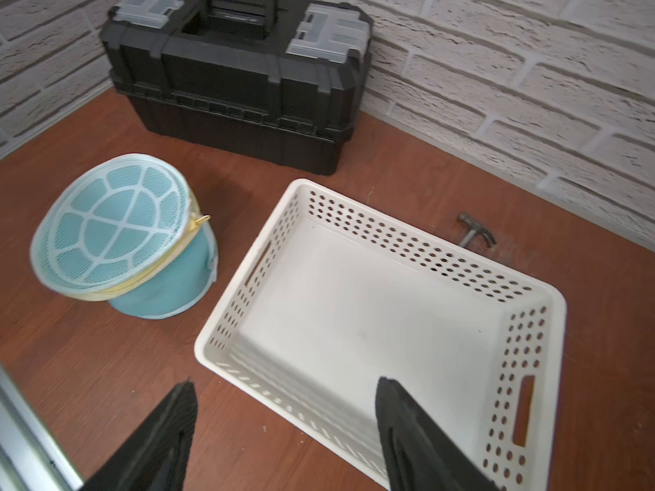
(1) How do the point at (304, 467) and the point at (498, 28) compare, which is closer to the camera?
Solution: the point at (304, 467)
(2) How far is the point at (168, 255) from where the picture was taken?
Solution: 26.4 centimeters
(3) Estimate depth: the point at (137, 284).
Solution: 25.8 centimeters
